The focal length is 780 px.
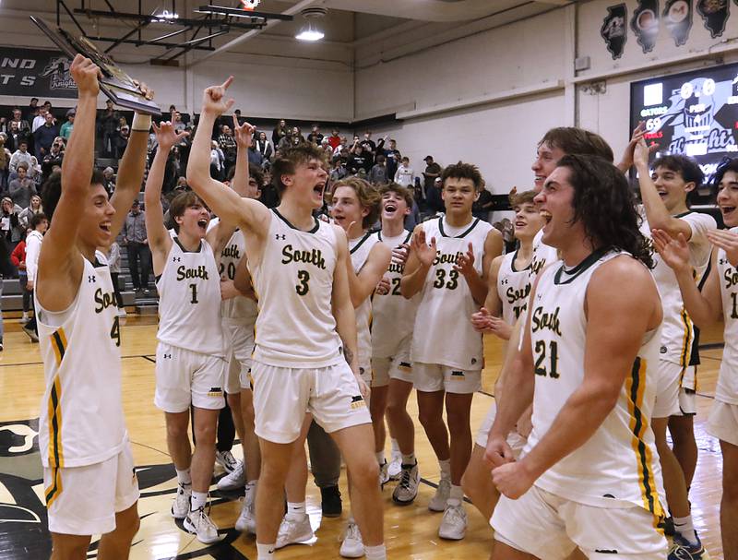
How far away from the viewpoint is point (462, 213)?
5449mm

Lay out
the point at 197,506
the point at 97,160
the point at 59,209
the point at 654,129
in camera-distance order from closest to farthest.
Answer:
the point at 59,209 → the point at 197,506 → the point at 654,129 → the point at 97,160

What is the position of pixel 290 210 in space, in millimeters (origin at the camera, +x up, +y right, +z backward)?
(387, -441, -4348)

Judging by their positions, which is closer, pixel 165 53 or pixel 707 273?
pixel 707 273

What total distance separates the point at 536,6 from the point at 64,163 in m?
20.0

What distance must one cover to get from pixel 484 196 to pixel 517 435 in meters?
18.2

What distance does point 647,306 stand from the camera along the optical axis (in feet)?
8.30

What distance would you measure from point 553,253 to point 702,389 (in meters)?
6.53

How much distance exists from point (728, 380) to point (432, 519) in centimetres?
218

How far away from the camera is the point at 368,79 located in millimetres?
28453

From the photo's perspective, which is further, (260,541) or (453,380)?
(453,380)

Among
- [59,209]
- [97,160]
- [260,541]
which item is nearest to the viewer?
[59,209]

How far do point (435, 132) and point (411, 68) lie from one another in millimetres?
2558

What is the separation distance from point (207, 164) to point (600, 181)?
6.68 feet

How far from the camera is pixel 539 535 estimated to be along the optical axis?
2.75 meters

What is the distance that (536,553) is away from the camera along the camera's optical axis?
276 centimetres

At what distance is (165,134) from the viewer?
4668 millimetres

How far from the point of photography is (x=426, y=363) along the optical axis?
534 centimetres

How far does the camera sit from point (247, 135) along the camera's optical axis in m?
5.11

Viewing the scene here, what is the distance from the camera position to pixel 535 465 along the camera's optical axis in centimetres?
255

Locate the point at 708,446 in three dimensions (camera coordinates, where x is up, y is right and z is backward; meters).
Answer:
(-1.52, 3.10, -7.10)

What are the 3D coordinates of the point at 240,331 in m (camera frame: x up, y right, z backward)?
(-0.37, -0.93, -5.64)
